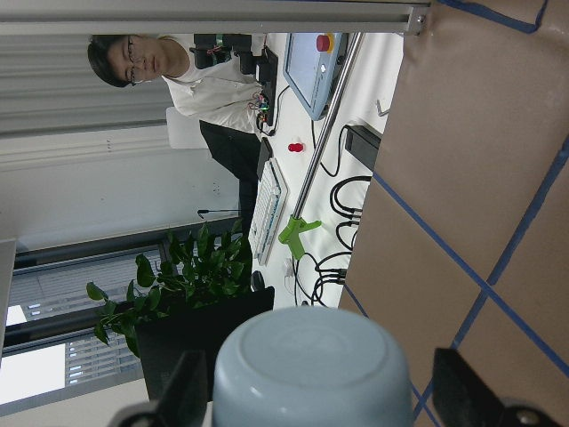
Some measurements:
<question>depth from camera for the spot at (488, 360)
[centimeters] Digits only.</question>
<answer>46.4</answer>
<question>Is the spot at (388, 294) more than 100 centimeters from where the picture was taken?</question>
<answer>no</answer>
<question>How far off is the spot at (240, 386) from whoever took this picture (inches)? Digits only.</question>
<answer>4.3</answer>
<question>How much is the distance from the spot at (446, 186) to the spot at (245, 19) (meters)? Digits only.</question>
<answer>0.287</answer>
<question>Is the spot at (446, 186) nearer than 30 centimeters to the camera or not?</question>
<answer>no</answer>
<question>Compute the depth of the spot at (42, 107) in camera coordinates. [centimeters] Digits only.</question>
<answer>315.8</answer>
